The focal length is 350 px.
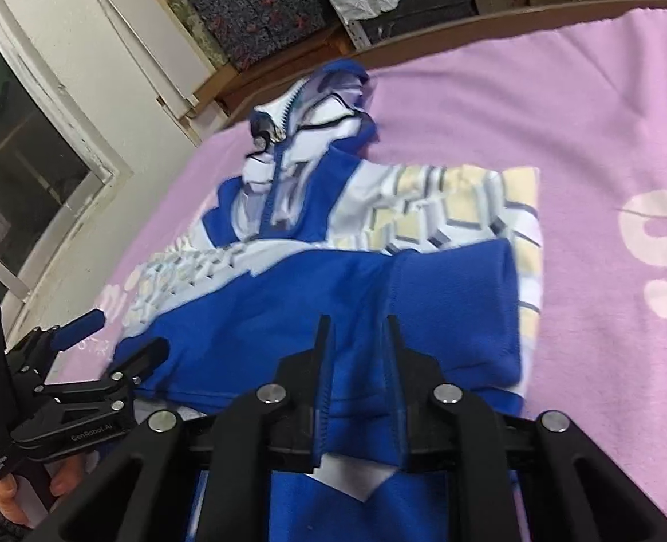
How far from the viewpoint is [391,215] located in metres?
0.209

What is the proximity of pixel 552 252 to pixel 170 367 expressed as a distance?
254 millimetres

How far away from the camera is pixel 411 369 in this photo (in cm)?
9.1

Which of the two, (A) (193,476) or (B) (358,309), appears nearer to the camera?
(A) (193,476)

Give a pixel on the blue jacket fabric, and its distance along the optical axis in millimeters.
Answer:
(302, 311), 192 millimeters

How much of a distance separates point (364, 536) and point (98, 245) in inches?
48.85

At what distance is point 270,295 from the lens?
0.696 feet

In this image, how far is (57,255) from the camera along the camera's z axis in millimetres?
924

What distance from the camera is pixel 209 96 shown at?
1.267m

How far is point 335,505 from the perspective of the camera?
130 mm

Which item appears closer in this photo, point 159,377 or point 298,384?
point 298,384

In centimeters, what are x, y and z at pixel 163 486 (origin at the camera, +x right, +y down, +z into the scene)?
(-3.4, 4.3, 5.4)

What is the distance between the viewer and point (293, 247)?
0.760 feet

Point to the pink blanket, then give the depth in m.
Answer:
[646,150], 0.143 m

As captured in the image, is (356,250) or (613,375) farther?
(356,250)

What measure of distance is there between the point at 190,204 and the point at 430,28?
0.433 meters

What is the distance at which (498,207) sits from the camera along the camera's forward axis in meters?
0.166

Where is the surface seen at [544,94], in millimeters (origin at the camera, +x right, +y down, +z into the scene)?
(170, -141, 221)

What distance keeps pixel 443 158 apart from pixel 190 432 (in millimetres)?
230
